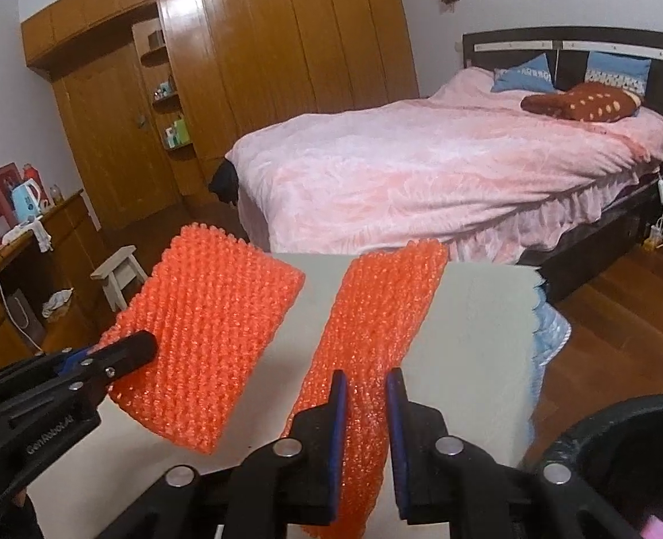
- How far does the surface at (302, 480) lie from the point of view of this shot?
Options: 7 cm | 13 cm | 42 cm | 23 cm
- 7 cm
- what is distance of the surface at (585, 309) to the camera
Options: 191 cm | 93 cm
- 93 cm
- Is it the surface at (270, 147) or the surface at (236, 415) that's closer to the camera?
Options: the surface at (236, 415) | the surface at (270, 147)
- the surface at (236, 415)
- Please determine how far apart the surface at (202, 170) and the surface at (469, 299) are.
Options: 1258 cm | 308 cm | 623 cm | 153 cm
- 308 cm
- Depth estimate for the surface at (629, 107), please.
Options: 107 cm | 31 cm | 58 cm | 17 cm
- 107 cm
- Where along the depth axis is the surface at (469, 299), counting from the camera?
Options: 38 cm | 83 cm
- 38 cm
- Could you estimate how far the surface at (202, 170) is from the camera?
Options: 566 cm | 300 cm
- 300 cm
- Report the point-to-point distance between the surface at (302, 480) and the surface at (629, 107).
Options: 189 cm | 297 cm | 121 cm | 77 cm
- 189 cm
